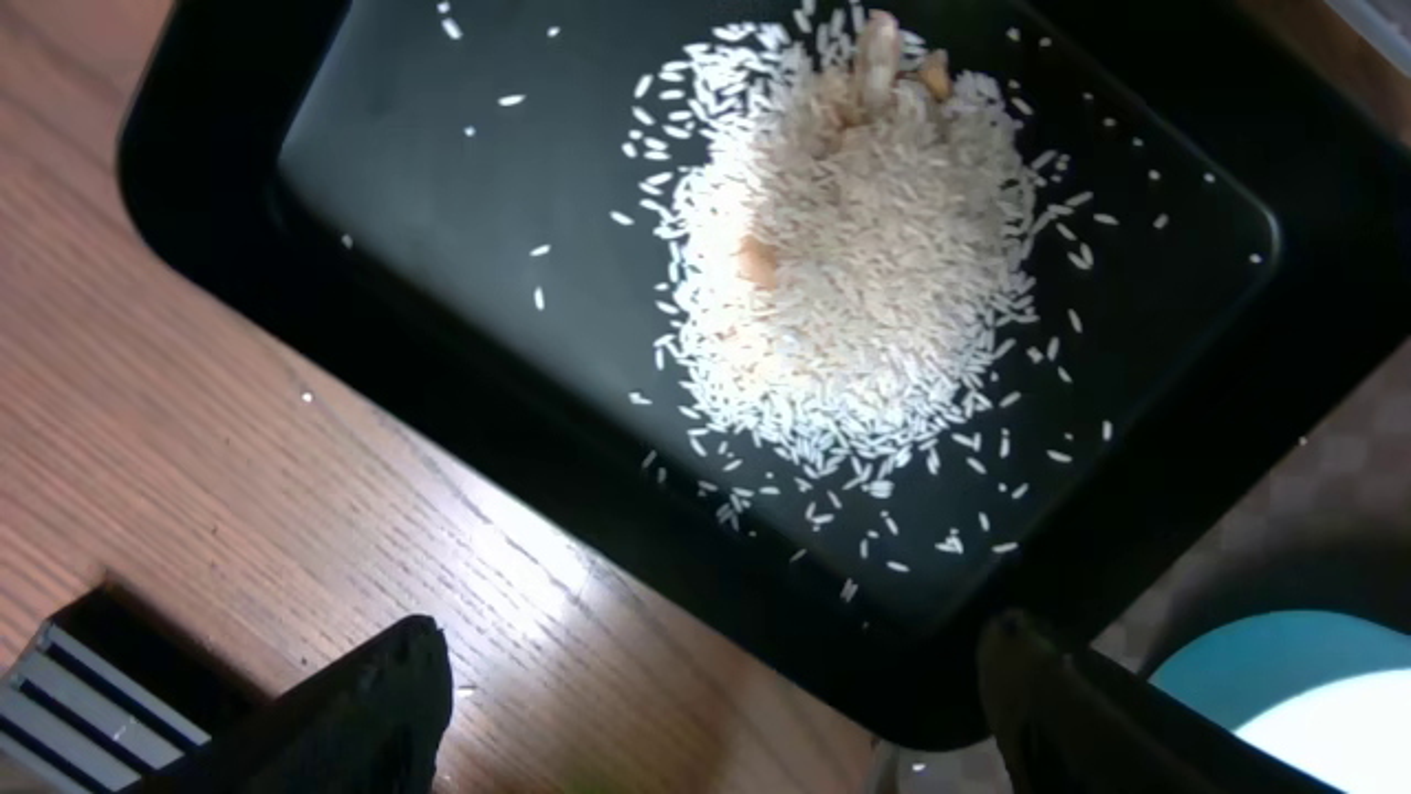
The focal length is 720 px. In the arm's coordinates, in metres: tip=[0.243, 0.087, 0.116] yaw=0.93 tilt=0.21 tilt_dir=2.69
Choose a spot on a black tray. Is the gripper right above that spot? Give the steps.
Black tray: at (1231, 342)
Spot straight below the gripper: (725, 407)
Error right in the image ~ 0.143 m
Error up in the image ~ 0.023 m
Image right, in the arm's axes = (cos(yaw), sin(yaw)) = (cos(0.93), sin(0.93)) = (0.598, 0.802)
Image up, in the arm's axes = (-sin(yaw), cos(yaw)) = (-0.802, 0.598)
Move = error right * image right + error up * image up = 0.143 * (0.598, 0.802) + 0.023 * (-0.802, 0.598) = (0.067, 0.128) m
Target = tip + move = (0.243, 0.087) + (0.067, 0.128) = (0.310, 0.215) m
Length of the move = sqrt(0.067**2 + 0.128**2) = 0.144 m
Lined up (within 0.02 m)? 0.144 >= 0.02, so no
